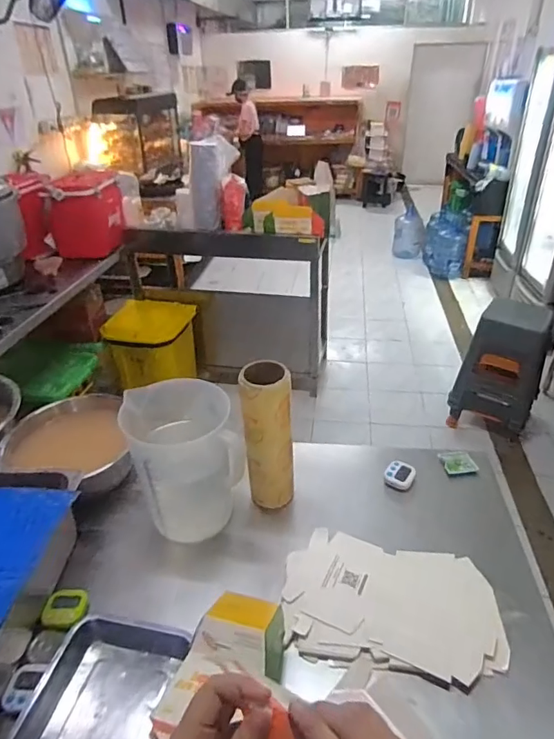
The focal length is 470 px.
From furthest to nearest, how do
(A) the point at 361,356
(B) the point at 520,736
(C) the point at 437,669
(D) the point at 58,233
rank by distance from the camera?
1. (A) the point at 361,356
2. (D) the point at 58,233
3. (C) the point at 437,669
4. (B) the point at 520,736

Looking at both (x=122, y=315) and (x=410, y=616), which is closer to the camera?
(x=410, y=616)

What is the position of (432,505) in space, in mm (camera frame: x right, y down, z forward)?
(328, 284, 991)

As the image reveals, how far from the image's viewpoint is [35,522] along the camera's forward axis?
0.793m

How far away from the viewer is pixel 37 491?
856mm

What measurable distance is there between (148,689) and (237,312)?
2046mm

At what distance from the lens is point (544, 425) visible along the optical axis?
2.238 meters

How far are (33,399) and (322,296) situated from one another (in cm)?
144.2

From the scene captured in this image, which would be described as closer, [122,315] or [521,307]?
[521,307]

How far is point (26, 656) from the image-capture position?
0.734m

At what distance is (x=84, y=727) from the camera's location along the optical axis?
676mm

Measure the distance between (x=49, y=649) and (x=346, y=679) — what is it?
0.457 m

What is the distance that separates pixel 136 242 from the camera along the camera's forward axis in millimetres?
2282

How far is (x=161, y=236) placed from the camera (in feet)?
7.357

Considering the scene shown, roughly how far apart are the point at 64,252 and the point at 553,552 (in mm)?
2358

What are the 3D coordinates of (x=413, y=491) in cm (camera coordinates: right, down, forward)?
(29.5, 26.1, 101.9)

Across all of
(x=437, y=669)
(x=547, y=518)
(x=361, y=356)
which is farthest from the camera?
(x=361, y=356)

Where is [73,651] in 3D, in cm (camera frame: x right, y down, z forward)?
(-30.2, 41.7, 72.4)

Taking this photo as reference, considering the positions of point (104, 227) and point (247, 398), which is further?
point (104, 227)

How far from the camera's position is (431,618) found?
77.4cm

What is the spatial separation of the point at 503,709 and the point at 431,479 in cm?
43.2

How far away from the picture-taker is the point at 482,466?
106.2cm

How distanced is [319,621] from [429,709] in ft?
0.626
